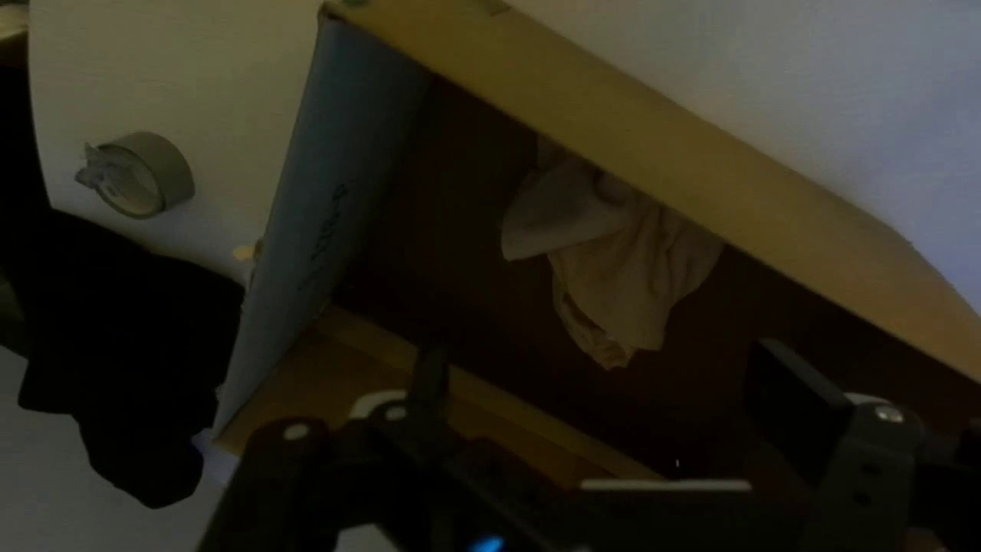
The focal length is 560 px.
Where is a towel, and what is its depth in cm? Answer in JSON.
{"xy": [617, 260], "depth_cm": 54.4}
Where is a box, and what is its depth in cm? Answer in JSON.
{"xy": [651, 142], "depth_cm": 33.1}
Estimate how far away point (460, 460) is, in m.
0.09
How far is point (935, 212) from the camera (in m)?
0.49
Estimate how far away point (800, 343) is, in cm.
54.9
